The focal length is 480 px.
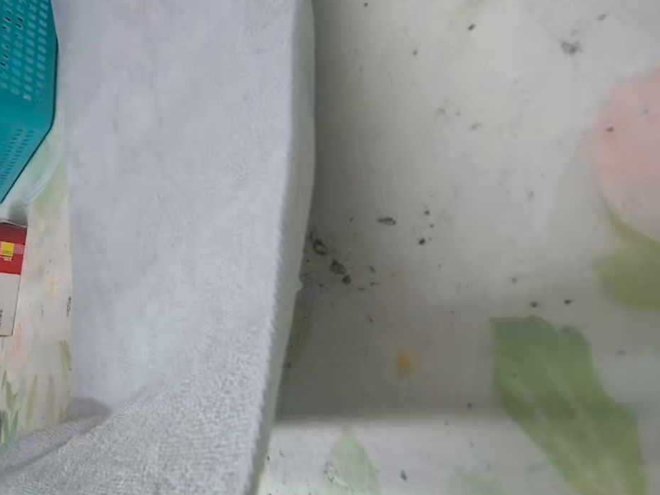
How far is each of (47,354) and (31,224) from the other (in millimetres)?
182

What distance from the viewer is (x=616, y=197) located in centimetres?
14.1

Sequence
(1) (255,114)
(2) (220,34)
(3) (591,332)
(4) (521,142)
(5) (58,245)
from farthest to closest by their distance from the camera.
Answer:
(5) (58,245) → (2) (220,34) → (1) (255,114) → (4) (521,142) → (3) (591,332)

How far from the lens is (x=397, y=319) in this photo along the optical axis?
17.5 centimetres

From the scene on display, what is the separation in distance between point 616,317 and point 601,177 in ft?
0.112

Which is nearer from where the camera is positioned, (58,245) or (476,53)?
(476,53)

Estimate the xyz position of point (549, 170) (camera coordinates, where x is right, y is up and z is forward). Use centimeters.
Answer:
(5.9, 1.9, 15.2)

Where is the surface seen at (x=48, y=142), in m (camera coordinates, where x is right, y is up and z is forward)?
(-0.330, 0.115, 0.521)

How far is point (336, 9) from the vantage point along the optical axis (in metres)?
0.218

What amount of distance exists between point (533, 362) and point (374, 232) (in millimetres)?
68

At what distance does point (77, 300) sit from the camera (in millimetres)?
361

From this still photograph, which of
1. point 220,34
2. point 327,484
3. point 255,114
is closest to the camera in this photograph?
point 327,484

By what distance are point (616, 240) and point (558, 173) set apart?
23mm

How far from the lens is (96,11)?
40.6 cm

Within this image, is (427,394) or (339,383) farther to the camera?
(339,383)

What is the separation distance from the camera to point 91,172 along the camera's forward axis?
36.6cm

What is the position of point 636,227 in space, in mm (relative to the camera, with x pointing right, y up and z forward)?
(73, 4, 137)

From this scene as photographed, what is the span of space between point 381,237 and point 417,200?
0.018 metres

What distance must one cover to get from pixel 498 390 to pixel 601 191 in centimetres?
5.7

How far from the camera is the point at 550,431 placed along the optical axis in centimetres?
13.9

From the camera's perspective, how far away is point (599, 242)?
141 mm

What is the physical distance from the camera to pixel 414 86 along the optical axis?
0.187 metres

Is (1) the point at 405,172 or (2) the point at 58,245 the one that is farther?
(2) the point at 58,245
